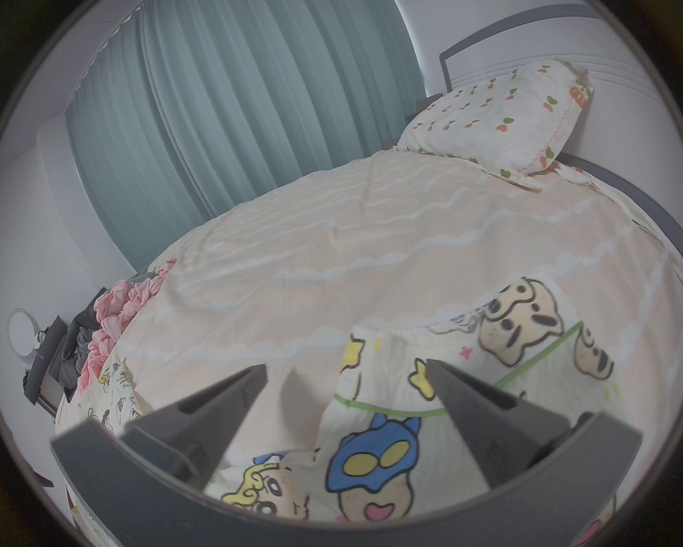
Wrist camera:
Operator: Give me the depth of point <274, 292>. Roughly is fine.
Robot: Approximately 17 centimetres.
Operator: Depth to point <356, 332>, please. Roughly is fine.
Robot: Approximately 10 centimetres.
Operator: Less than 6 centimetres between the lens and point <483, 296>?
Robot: No.
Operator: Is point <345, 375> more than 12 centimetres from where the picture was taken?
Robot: No.
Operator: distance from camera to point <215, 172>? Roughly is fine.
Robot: Approximately 103 centimetres.
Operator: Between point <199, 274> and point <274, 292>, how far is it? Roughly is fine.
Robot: Approximately 25 centimetres.
